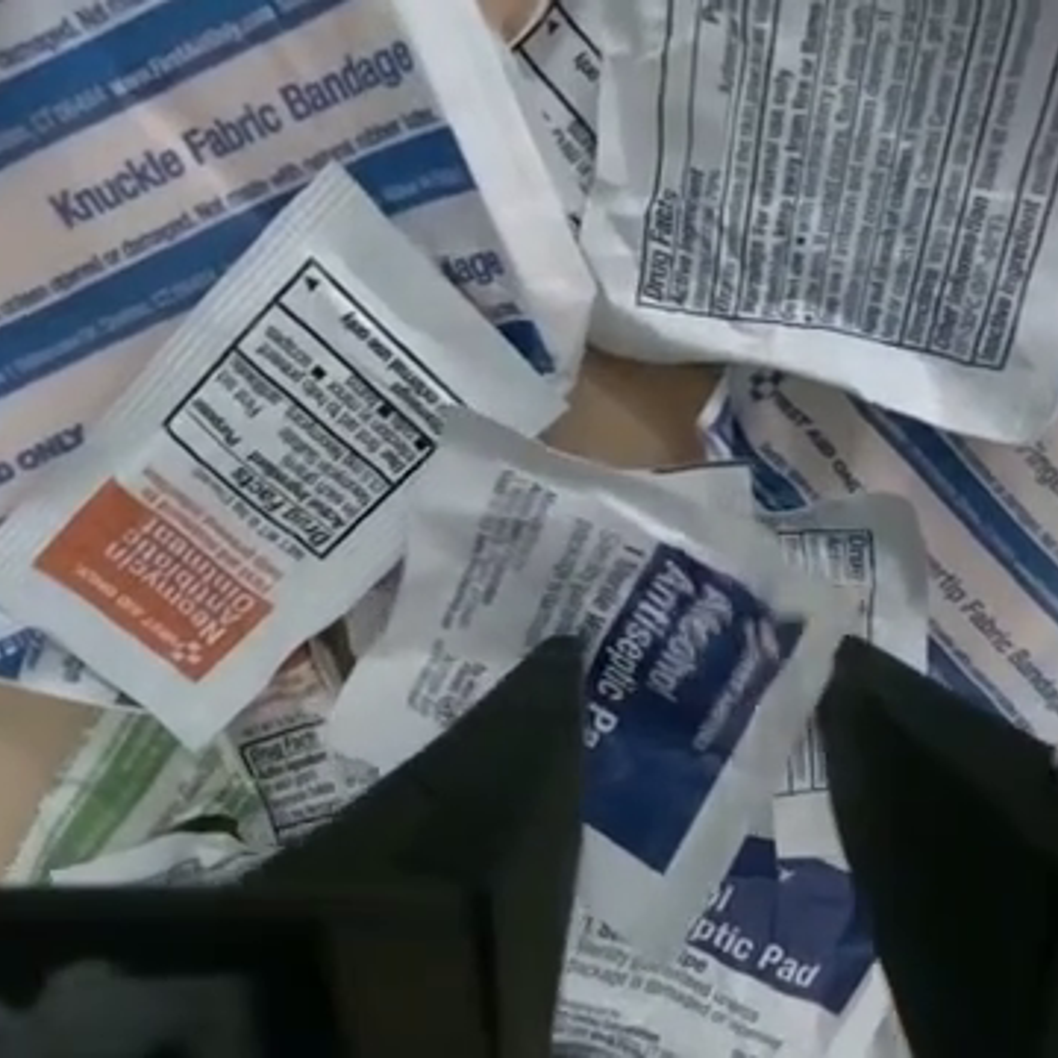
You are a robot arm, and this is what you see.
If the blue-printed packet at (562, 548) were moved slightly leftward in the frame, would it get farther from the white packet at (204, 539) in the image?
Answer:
No
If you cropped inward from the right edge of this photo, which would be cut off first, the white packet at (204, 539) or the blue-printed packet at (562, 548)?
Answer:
The blue-printed packet
